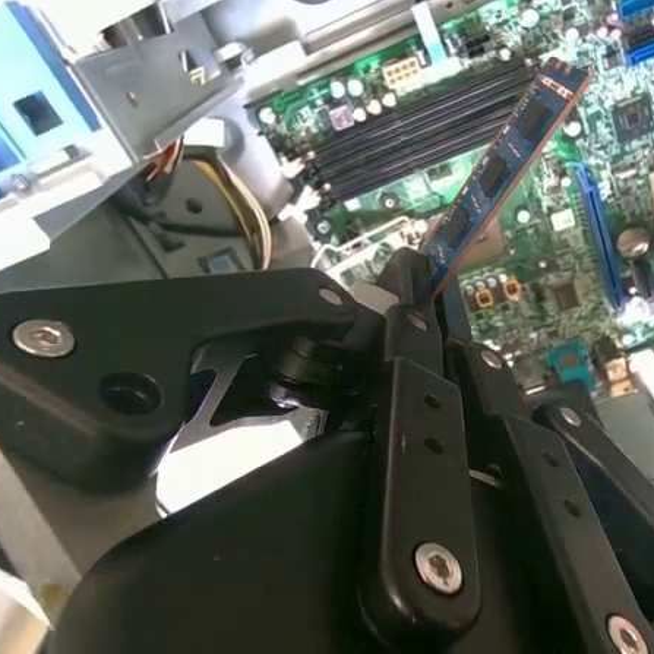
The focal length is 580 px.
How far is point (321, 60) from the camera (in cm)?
31.6
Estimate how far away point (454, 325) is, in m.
0.13
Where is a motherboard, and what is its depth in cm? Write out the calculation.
Pixel: (607, 255)
Edge pixels: (466, 15), (631, 386)
Size in pixels = √((631 − 466)² + (386 − 15)²) = 406 px
True size ≈ 25.1 cm
Distance = focal length × true size ÷ size in pixels = 580 × 25.1 ÷ 406 = 35.9 cm
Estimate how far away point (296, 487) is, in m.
0.07
